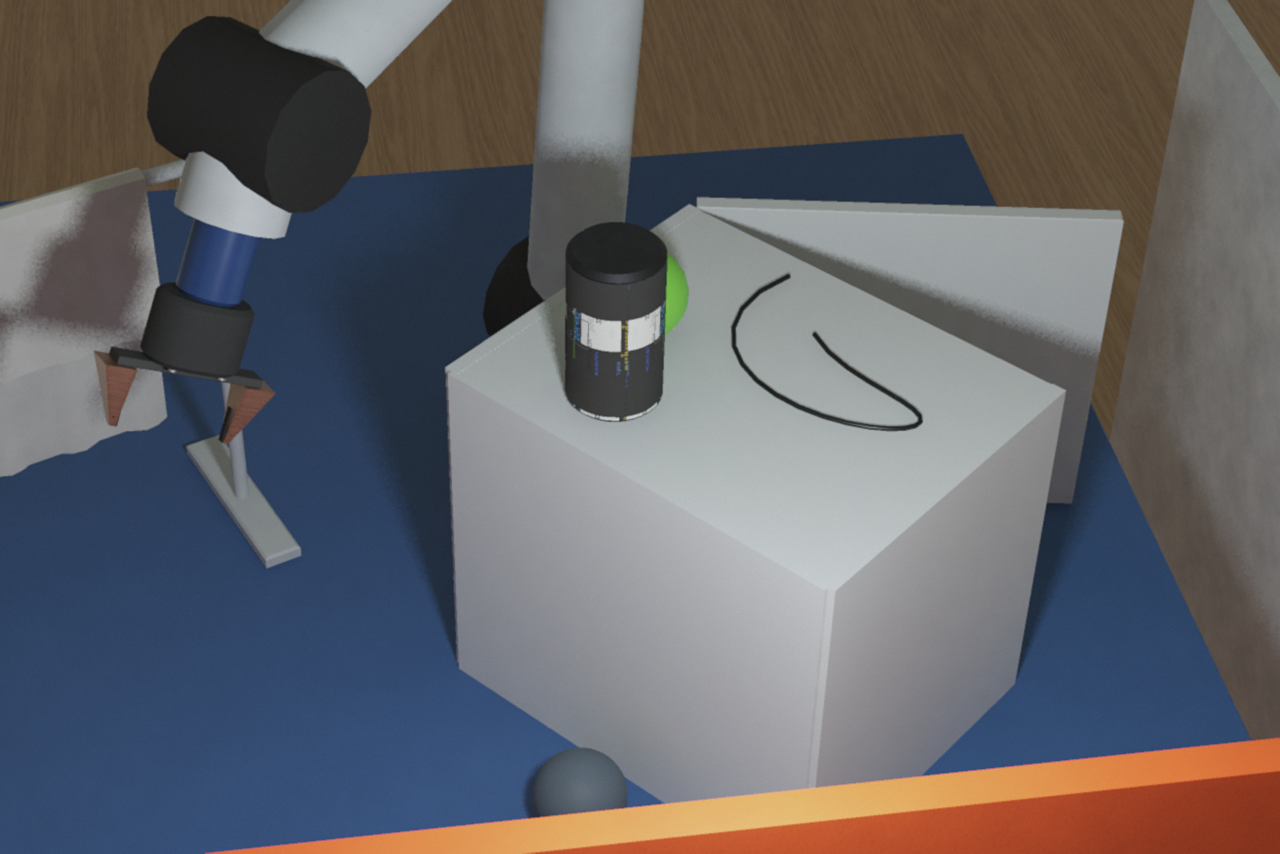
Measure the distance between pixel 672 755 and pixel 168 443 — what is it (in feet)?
1.886

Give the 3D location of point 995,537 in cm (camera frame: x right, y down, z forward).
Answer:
(24.5, 7.6, 165.5)

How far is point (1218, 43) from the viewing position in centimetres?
231.2

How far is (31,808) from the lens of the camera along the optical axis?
1.707 metres

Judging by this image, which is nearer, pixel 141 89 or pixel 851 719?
pixel 851 719

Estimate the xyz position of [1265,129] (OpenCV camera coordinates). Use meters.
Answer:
(0.578, -0.275, 2.218)

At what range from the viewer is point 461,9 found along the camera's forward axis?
4243mm

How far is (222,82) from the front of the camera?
1.473 meters

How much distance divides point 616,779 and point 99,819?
1.212 ft

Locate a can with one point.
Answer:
(615, 321)

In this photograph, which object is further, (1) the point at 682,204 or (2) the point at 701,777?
(1) the point at 682,204

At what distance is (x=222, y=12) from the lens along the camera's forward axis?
421.8 centimetres

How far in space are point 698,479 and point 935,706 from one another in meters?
0.281

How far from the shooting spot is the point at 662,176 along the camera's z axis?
92.00 inches

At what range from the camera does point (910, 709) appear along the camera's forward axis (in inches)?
65.83

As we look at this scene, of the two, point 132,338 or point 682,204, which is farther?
point 682,204

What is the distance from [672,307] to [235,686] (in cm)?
45.8

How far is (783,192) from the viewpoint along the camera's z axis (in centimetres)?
232.0
